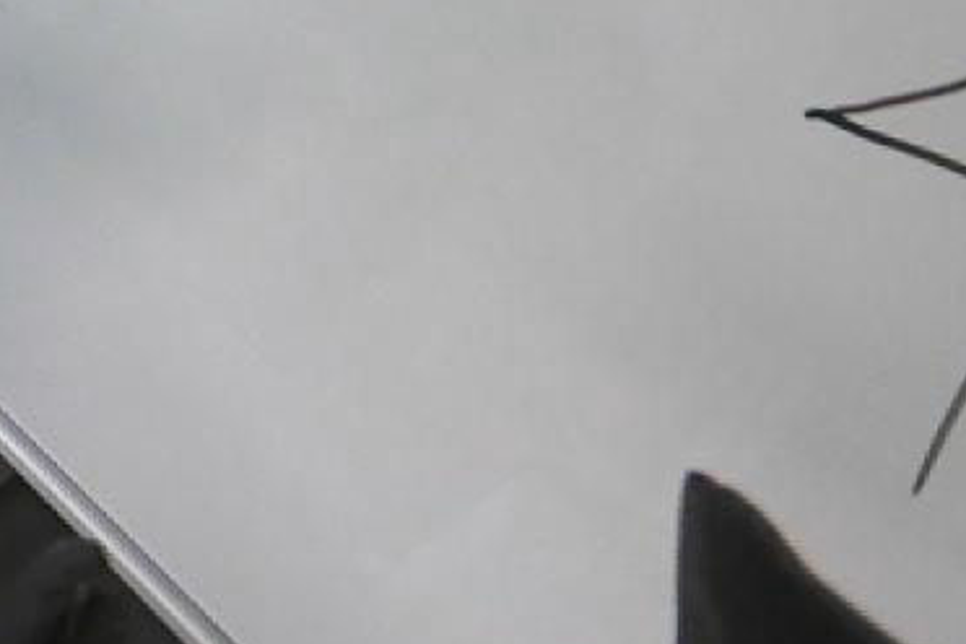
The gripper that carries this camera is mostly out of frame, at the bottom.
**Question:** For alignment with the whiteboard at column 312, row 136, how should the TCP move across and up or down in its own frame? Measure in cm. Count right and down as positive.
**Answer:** -2.9, 3.9

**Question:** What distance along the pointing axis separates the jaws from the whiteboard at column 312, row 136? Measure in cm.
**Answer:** 32.9

